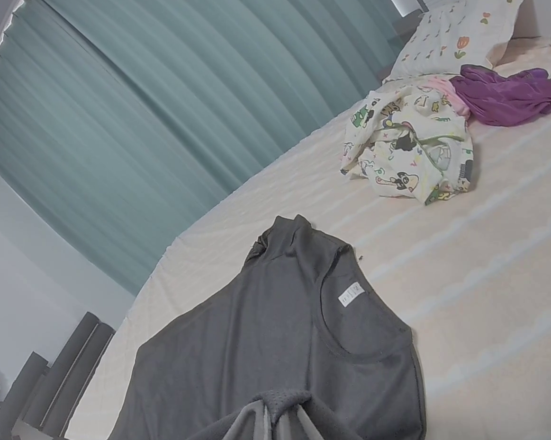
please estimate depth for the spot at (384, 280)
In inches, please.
Its depth is about 10.8 inches.

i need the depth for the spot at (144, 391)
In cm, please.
That's 38.5 centimeters.

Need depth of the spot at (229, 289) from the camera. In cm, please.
Close to 49.2 centimeters.

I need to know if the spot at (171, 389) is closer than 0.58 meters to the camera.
Yep

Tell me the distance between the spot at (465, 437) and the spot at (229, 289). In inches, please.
I get 18.0 inches.

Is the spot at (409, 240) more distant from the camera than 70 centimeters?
Nope

